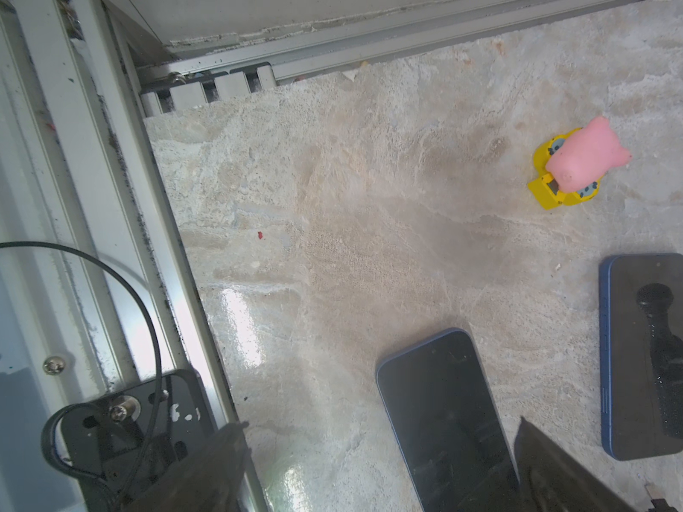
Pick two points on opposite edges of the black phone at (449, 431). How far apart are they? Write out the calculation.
True size ≈ 6.9 cm
Edge pixels: (400, 448), (497, 415)
Size in pixels = √((497 − 400)² + (448 − 415)²) = 102 px
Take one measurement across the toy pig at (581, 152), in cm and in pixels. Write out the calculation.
True size ≈ 3.1 cm
Edge pixels: (570, 135), (599, 178)
Size in pixels = √((599 − 570)² + (178 − 135)²) = 52 px
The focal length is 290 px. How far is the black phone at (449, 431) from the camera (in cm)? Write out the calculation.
Distance = focal length × true size ÷ size in pixels = 290 × 6.9 ÷ 102 = 19.6 cm
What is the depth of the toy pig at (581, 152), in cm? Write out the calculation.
Distance = focal length × true size ÷ size in pixels = 290 × 3.1 ÷ 52 = 17.3 cm
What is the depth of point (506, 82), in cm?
21.0
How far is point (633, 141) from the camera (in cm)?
22.3
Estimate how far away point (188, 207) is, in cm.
17.7
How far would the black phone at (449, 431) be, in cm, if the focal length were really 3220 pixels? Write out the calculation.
Distance = focal length × true size ÷ size in pixels = 3220 × 6.9 ÷ 102 = 217.8 cm
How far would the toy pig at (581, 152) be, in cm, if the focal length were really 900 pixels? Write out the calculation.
Distance = focal length × true size ÷ size in pixels = 900 × 3.1 ÷ 52 = 53.7 cm
